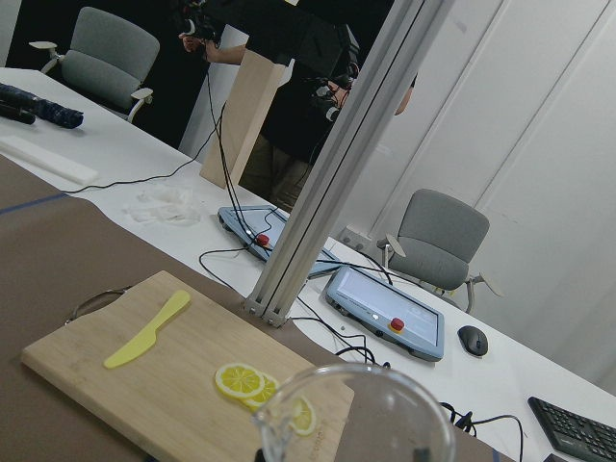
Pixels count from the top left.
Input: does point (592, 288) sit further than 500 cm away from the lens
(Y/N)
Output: N
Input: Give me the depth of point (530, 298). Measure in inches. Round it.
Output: 99 in
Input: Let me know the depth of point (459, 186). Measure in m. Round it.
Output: 2.43 m
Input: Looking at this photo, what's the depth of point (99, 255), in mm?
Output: 655 mm
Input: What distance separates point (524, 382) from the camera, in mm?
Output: 1116 mm
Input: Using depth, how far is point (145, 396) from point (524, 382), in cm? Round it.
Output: 99 cm
